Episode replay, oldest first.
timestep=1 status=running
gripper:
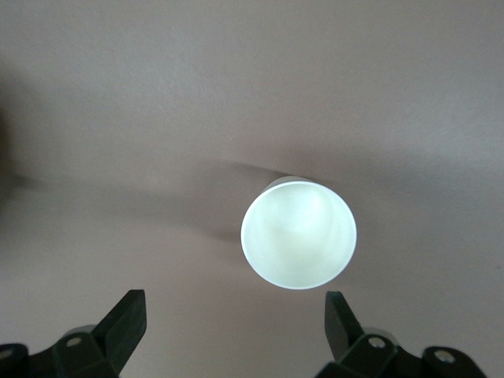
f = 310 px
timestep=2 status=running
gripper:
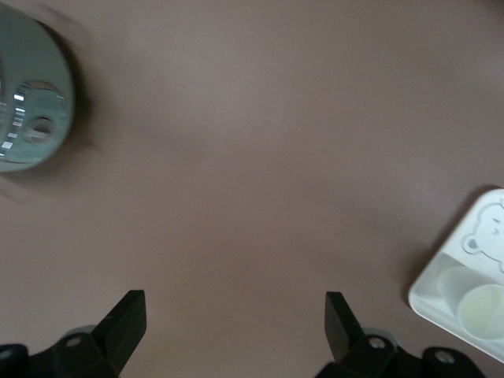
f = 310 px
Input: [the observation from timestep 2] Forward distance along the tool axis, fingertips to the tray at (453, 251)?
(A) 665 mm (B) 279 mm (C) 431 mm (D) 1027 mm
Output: B
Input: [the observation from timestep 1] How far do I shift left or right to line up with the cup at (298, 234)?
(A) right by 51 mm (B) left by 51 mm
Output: A
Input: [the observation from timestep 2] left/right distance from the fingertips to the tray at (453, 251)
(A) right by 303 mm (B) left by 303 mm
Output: A
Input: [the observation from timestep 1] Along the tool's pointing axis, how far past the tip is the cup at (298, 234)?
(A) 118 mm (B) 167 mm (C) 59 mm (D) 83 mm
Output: A
